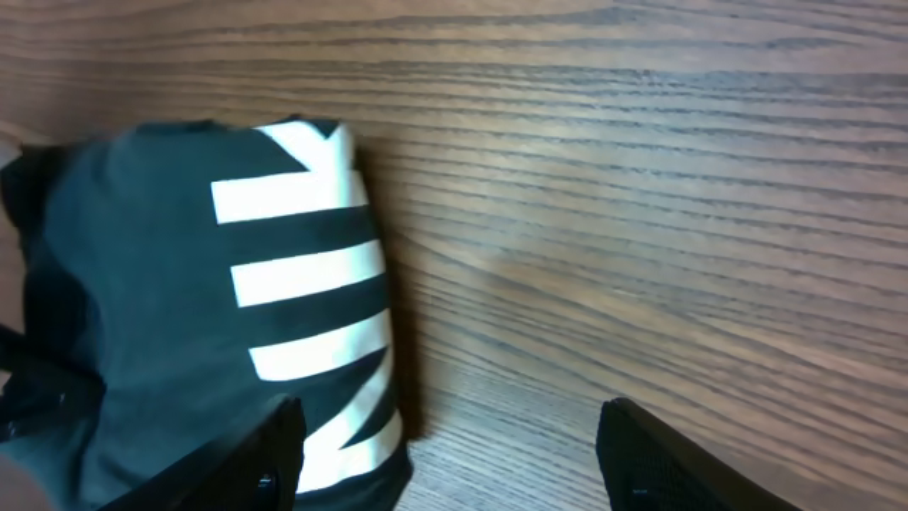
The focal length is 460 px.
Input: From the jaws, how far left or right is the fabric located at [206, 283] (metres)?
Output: Left: 0.11 metres
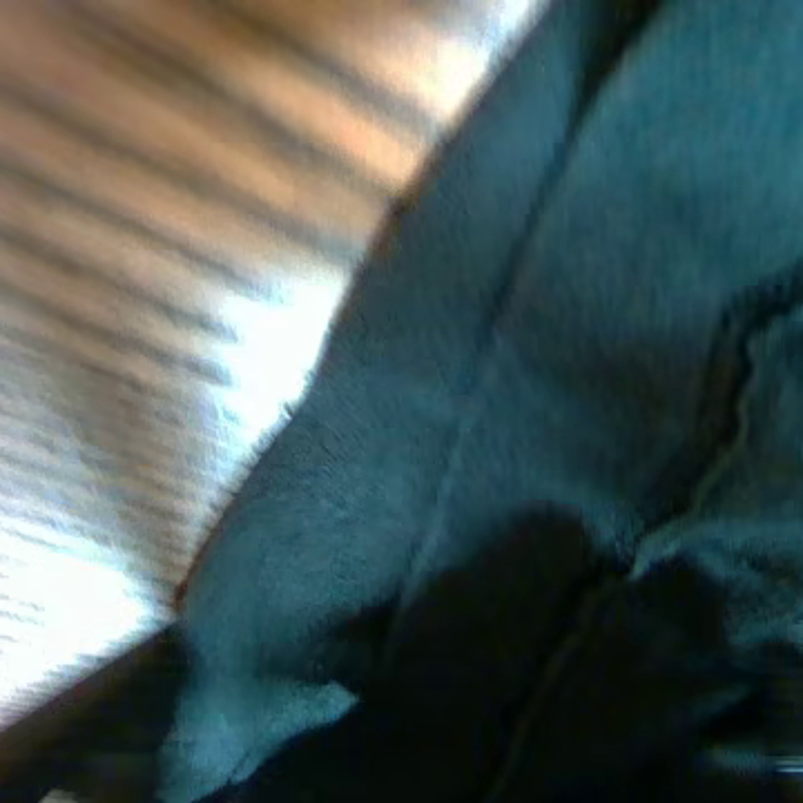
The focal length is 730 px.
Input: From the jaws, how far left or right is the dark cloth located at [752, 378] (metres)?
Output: Right: 0.03 metres
